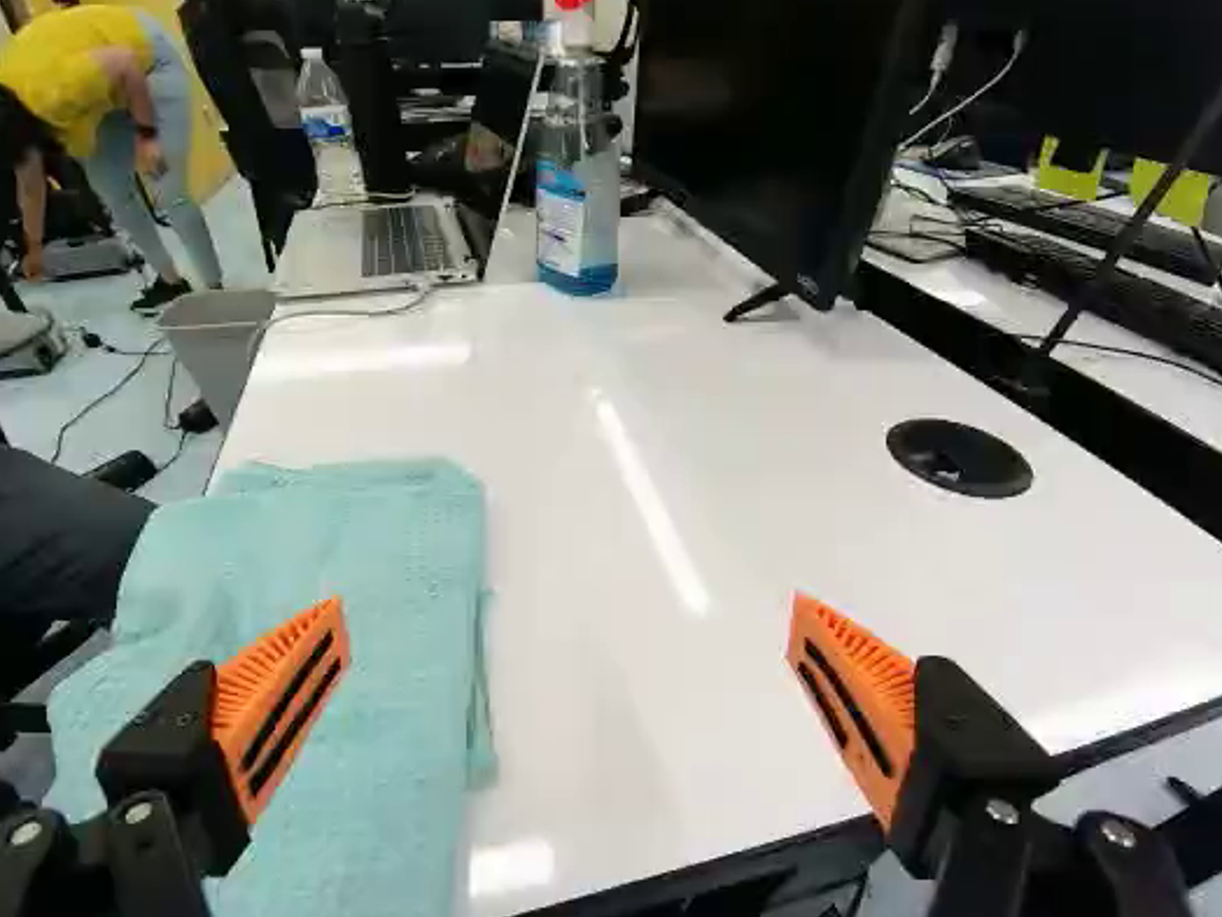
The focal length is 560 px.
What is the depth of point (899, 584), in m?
0.295
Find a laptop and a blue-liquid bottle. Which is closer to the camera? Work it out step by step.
Laptop: pixel (353, 248), depth ≈ 67.1 cm
Blue-liquid bottle: pixel (574, 152), depth ≈ 52.3 cm
Compare the depths: 52.3 < 67.1
Closer: blue-liquid bottle
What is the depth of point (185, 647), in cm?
24.6
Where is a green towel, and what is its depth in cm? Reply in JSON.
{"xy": [346, 871], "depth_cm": 18.1}
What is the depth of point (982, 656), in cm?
26.1
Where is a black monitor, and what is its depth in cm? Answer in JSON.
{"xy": [787, 15], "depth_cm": 46.6}
